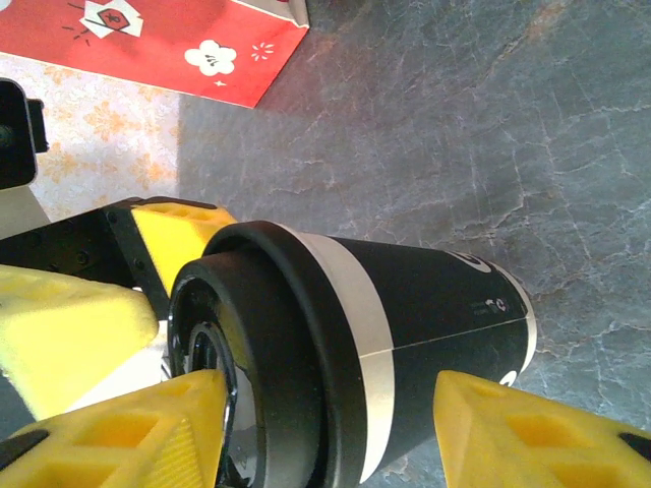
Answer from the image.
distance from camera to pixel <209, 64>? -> 31.6 centimeters.
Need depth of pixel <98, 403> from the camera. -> 7.3 centimeters.
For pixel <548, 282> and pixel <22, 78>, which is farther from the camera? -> Pixel <22, 78>.
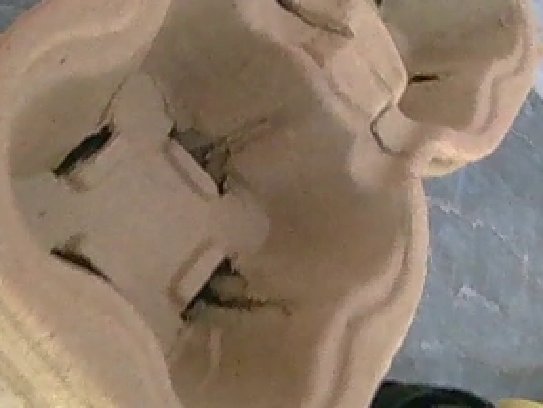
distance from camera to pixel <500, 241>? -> 40.0 centimeters.
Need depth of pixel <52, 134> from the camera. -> 15.3 centimeters.
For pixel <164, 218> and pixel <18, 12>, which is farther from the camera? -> Pixel <18, 12>.
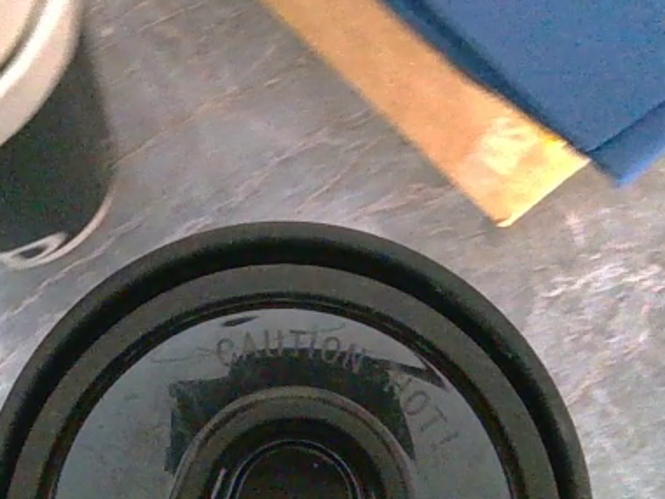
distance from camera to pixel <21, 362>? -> 20.0 centimeters.
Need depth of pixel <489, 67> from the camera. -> 16.7 centimeters.
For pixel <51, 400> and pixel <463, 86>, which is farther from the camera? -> Pixel <463, 86>.
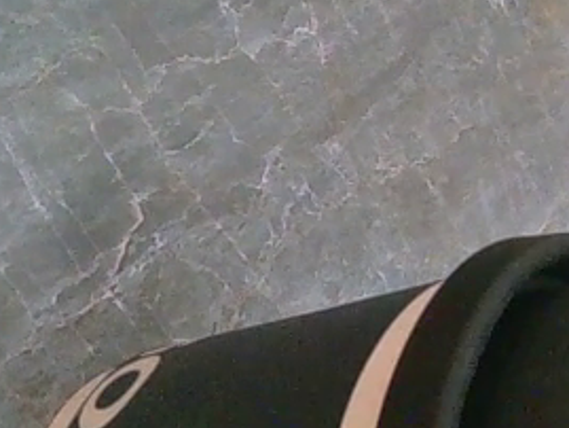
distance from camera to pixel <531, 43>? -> 35.4 centimeters.
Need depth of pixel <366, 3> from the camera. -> 27.5 centimeters.
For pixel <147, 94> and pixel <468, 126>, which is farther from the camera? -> Pixel <468, 126>.
